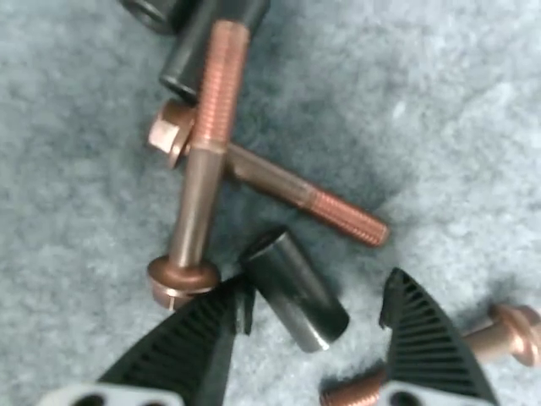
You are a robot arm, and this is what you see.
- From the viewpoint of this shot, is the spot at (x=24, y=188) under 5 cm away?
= no
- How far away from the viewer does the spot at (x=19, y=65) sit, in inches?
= 4.1
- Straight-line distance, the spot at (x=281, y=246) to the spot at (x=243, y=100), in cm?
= 4.5
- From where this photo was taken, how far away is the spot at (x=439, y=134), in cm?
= 12.2
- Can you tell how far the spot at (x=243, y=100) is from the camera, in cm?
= 11.4
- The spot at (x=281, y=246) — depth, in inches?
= 4.3
